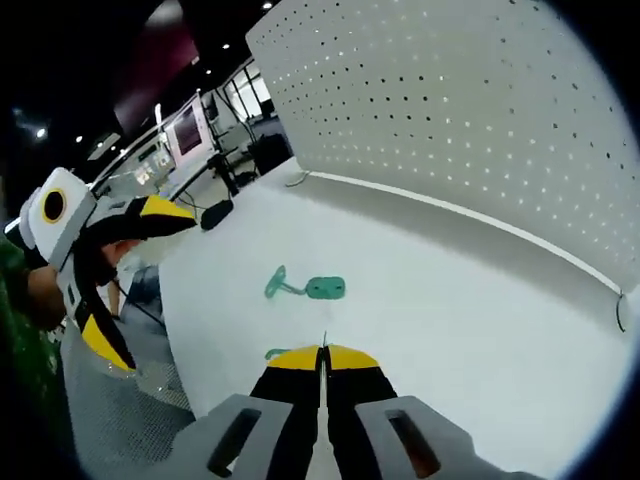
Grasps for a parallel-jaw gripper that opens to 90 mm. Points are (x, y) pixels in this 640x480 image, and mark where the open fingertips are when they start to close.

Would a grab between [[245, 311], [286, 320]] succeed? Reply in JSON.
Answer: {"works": false, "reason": "misses"}

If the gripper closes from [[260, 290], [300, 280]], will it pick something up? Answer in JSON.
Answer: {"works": true}

